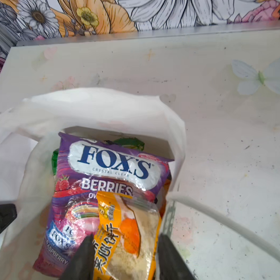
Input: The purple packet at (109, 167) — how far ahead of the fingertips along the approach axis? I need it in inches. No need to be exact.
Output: ~3 in.
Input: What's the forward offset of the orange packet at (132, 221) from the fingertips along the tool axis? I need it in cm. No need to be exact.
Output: ~5 cm.
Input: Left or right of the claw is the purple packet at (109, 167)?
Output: Left.
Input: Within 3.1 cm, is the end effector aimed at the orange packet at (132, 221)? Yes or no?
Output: No.
